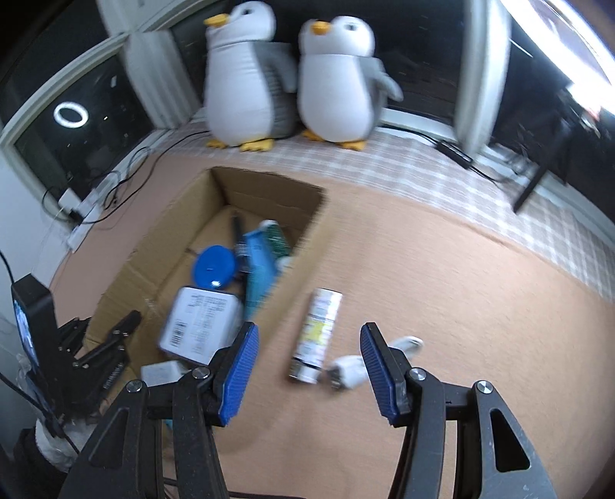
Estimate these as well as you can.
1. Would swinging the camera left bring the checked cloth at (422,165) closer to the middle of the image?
No.
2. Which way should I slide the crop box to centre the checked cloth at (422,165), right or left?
Right.
